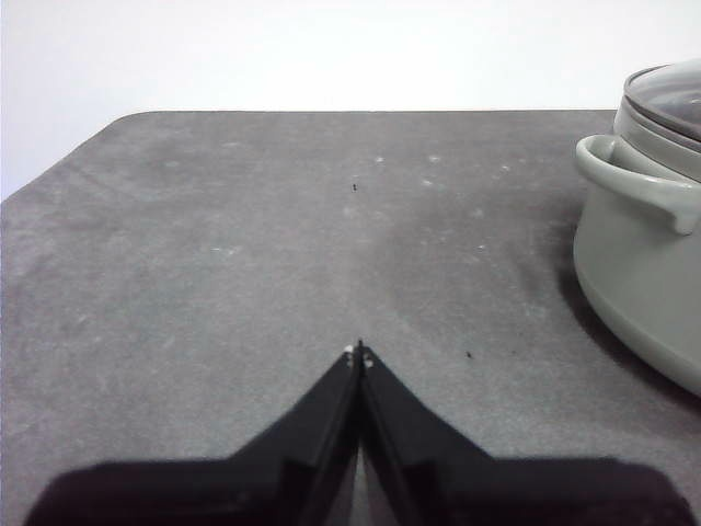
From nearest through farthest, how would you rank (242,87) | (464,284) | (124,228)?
(464,284) → (124,228) → (242,87)

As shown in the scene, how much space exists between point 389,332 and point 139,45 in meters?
0.62

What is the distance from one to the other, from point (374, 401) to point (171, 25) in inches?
29.60

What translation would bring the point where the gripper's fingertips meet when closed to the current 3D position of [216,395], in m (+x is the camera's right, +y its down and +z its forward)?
(-0.080, 0.047, 0.147)

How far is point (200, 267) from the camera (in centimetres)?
39.1

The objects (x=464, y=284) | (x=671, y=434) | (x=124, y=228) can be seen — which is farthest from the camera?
(x=124, y=228)

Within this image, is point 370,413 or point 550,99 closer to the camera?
point 370,413

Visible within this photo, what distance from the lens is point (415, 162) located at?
0.58 meters

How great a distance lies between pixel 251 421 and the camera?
26.4cm

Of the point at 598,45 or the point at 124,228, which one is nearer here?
the point at 124,228

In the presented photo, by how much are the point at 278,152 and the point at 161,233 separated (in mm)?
216

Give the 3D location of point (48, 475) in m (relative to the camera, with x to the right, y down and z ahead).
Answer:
(-0.149, 0.102, 0.239)

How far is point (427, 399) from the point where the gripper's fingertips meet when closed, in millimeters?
156

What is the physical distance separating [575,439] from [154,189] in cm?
45.3

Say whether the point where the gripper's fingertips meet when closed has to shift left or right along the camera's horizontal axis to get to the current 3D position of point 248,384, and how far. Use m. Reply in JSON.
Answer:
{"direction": "left", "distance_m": 0.063}

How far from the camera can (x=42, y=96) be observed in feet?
2.44

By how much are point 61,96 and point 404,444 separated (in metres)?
0.85

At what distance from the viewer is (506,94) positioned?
759 millimetres

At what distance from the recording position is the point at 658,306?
0.26 meters

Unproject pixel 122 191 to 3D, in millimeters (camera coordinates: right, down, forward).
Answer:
(-245, -75, 518)

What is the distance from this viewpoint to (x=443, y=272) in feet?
1.26

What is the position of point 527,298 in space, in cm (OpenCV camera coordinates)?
(12.0, 2.5, 35.4)

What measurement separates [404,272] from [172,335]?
0.17m

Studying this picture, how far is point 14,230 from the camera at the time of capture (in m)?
0.45

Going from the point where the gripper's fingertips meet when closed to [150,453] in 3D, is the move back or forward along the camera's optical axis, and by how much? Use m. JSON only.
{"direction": "forward", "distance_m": 0.115}

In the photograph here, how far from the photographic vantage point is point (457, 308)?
345 mm

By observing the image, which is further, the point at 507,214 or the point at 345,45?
the point at 345,45
